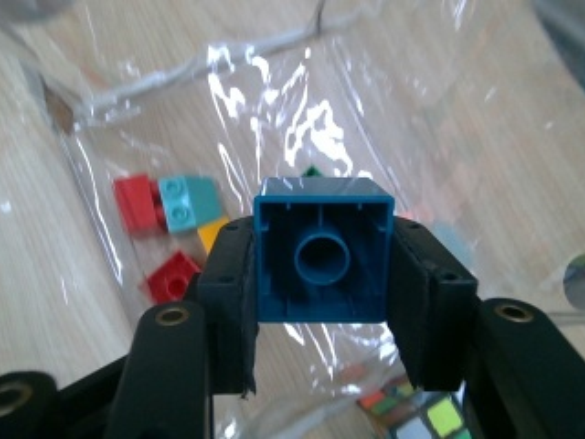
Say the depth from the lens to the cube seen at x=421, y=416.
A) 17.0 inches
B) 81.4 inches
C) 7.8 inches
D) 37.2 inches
C)
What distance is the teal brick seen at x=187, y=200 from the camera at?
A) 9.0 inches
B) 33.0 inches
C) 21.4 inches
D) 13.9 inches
A)
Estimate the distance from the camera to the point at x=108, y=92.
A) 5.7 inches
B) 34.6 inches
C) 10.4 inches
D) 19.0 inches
C)
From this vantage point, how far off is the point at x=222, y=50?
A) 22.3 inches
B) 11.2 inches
B)
